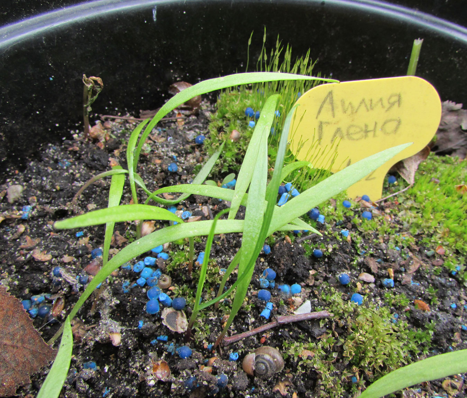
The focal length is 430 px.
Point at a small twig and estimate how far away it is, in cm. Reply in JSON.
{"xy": [275, 323], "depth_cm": 9.4}
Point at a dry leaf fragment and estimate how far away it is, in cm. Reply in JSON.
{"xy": [411, 165], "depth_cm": 13.4}
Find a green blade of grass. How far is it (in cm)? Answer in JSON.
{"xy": [213, 86], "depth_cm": 9.0}
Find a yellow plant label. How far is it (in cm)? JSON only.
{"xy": [365, 125], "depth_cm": 11.9}
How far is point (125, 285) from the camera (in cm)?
9.9
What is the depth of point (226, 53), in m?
0.139
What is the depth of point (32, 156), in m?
0.120
